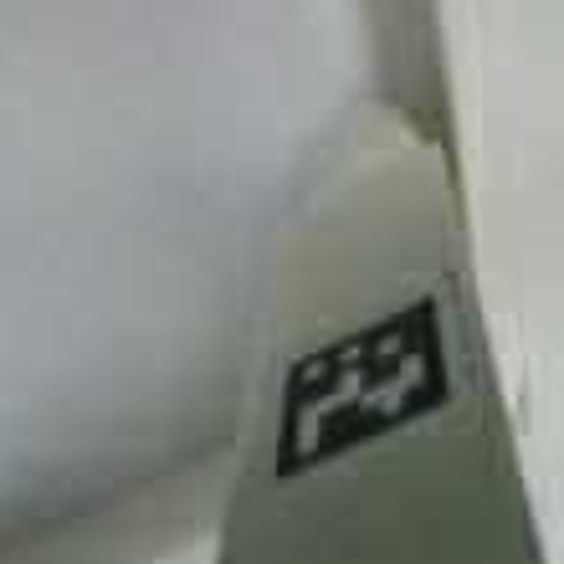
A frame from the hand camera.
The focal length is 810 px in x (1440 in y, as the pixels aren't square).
Quick one: pixel (x=366, y=469) or pixel (x=176, y=110), which is farther out from the camera? Format: JSON
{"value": "pixel (x=176, y=110)"}
Which of pixel (x=433, y=171) and pixel (x=340, y=335) is the camera farther from? Format: JSON
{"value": "pixel (x=433, y=171)"}
Could you estimate how far pixel (x=340, y=561) is from the camera (inches)? Format: JSON
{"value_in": 3.1}
